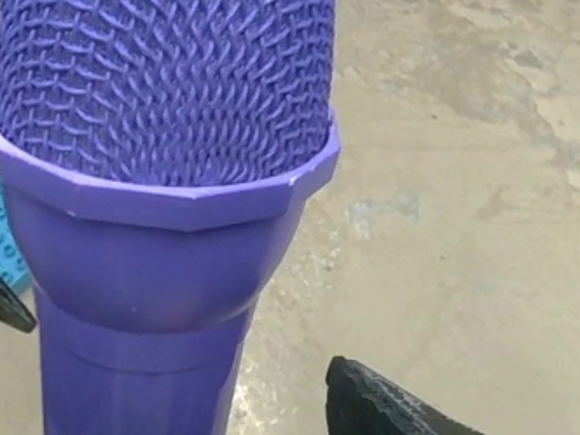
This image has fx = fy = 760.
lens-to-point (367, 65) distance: 0.664 m
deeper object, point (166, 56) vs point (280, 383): Point (280, 383)
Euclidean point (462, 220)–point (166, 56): 0.524 m
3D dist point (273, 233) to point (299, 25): 0.026 m
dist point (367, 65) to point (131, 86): 0.595 m
